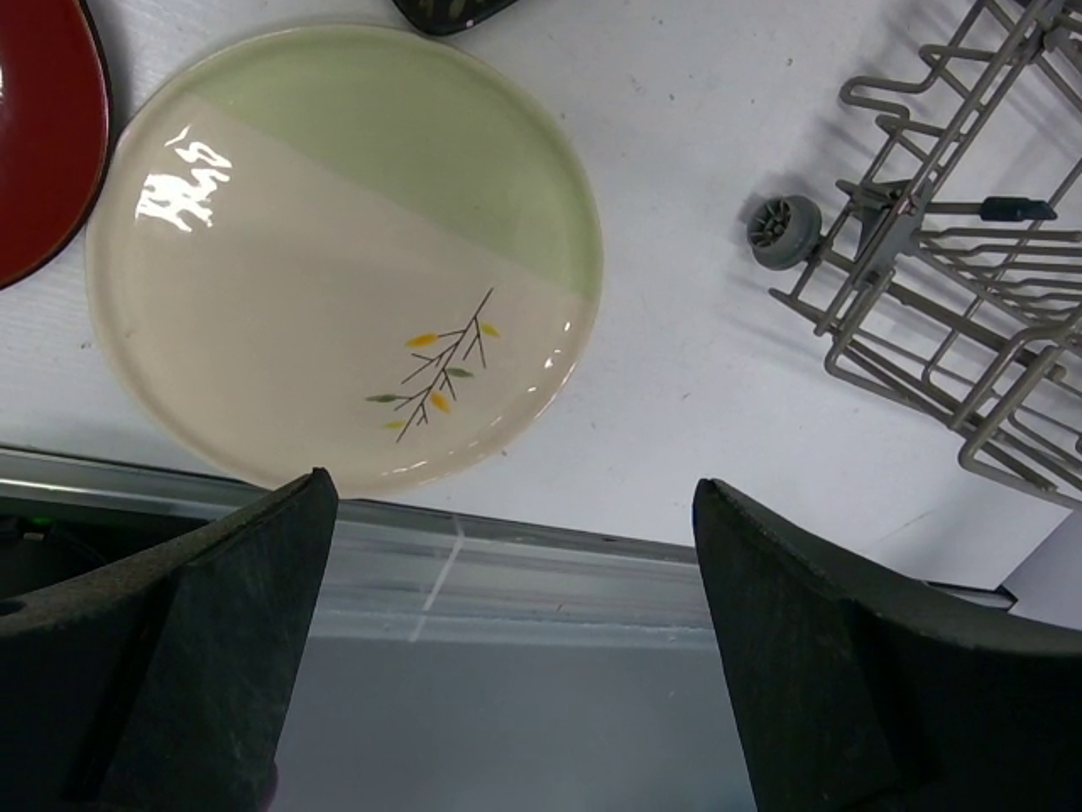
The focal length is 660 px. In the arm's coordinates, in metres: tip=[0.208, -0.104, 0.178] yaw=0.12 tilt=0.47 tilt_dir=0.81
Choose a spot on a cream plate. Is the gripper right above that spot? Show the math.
Cream plate: pixel (344, 249)
Going straight down, the gripper lands at: (386, 249)
Offset right in the picture ≈ -0.017 m
Offset up in the picture ≈ 0.002 m
Picture right, in the arm's axes = (cos(yaw), sin(yaw)) = (cos(0.12), sin(0.12)) = (0.993, 0.120)
Picture up, in the arm's axes = (-sin(yaw), cos(yaw)) = (-0.120, 0.993)
Move = offset right × picture right + offset up × picture up = -0.017 × (0.993, 0.120) + 0.002 × (-0.120, 0.993) = (-0.017, 0.000) m
Goal = tip + move = (0.208, -0.104) + (-0.017, 0.000) = (0.191, -0.104) m
Length of the move = √((-0.017)² + 0.000²) = 0.017 m
Lined up (within 0.02 m)? 0.017 < 0.02, so yes
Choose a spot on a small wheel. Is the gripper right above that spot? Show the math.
Small wheel: pixel (783, 227)
Going straight down, the gripper lands at: (386, 249)
Offset right in the picture ≈ 0.177 m
Offset up in the picture ≈ -0.001 m
Picture right, in the arm's axes = (cos(yaw), sin(yaw)) = (cos(0.12), sin(0.12)) = (0.993, 0.120)
Picture up, in the arm's axes = (-sin(yaw), cos(yaw)) = (-0.120, 0.993)
Move = offset right × picture right + offset up × picture up = 0.177 × (0.993, 0.120) + (-0.001) × (-0.120, 0.993) = (0.176, 0.020) m
Goal = tip + move = (0.208, -0.104) + (0.176, 0.020) = (0.384, -0.084) m
Length of the move = √(0.176² + 0.020²) = 0.177 m
Lined up (within 0.02 m)? 0.177 ≥ 0.02, so no
